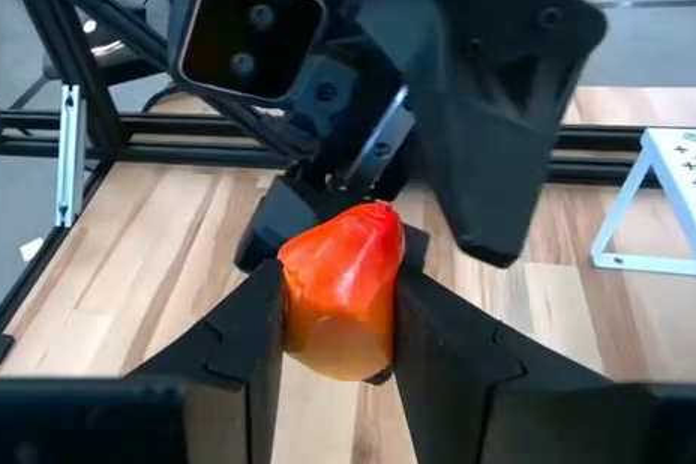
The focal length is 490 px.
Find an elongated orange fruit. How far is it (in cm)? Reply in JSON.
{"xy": [341, 260], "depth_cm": 9.3}
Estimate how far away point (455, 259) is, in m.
0.436
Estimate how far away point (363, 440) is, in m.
0.336
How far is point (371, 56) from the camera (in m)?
0.153
